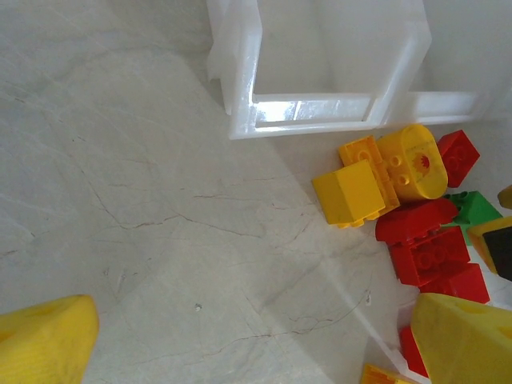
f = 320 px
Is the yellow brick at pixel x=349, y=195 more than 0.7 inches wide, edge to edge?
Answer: yep
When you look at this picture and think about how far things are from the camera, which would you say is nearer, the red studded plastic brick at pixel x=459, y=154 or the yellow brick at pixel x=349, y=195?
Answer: The yellow brick, I think.
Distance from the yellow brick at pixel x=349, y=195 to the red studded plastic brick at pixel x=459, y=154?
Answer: My estimate is 14.2 centimeters.
